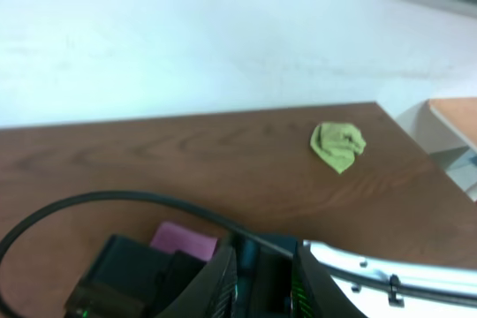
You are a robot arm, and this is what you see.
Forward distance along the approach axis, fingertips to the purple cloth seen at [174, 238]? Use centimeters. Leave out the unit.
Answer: 30.7
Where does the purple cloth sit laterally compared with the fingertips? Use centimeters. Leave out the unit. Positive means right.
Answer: -14.9
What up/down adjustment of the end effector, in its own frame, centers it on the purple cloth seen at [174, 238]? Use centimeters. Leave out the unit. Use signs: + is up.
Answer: -26.4
